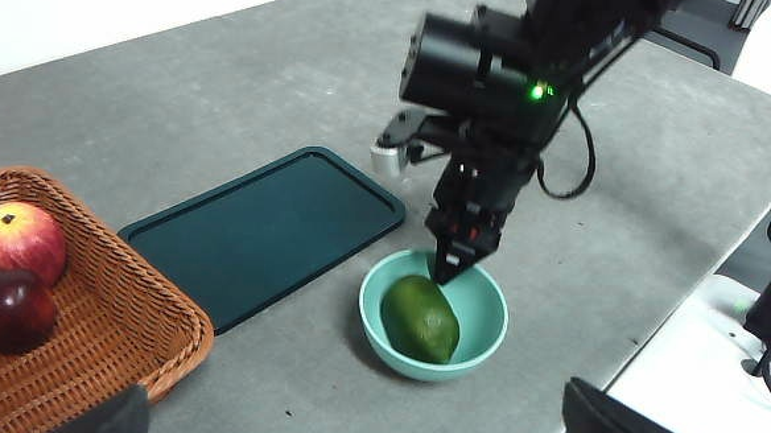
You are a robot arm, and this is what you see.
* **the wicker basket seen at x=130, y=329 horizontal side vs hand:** Left.
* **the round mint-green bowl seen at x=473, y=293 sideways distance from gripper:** Right by 0.10 m.
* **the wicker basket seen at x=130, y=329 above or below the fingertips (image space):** Above.
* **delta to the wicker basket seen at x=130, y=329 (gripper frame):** Left by 0.19 m; down by 0.16 m; forward by 0.34 m.
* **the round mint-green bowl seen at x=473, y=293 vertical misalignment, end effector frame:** Down by 0.14 m.
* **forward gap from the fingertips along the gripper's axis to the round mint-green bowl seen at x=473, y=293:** 0.37 m.
